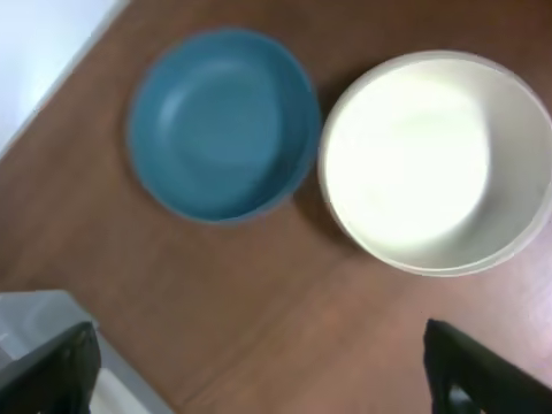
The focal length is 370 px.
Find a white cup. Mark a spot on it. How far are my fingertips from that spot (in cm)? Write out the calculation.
Where the fingertips would meet: at (252, 342), depth ≈ 9.5 cm
White cup: at (438, 162), depth ≈ 38.7 cm
Forward = object depth − fingertip depth = 38.7 − 9.5 = 29.2 cm
Right of the fingertips ≈ 19.3 cm
Down from the fingertips ≈ -8.0 cm
Total distance = √(forward² + right² + down²) = √(29.2² + 19.3² + (-8.0)²) = 35.9 cm
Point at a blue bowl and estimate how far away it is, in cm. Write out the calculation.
Location: (224, 131)
Edges: (142, 181), (305, 73)
Span in the image = √((305 − 142)² + (181 − 73)²) = 196 px
True span ≈ 21.5 cm
Distance = focal length × true span / span in the image = 370 × 21.5 / 196 = 40.6 cm
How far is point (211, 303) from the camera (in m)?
0.43
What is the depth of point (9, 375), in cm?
6.8
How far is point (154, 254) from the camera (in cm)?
44.6
